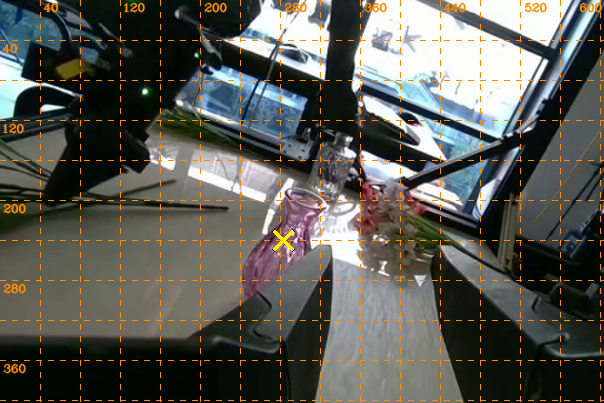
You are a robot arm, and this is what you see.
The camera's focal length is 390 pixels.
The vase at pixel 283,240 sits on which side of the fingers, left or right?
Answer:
Left.
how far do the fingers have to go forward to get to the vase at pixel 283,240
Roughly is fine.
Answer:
24 centimeters.
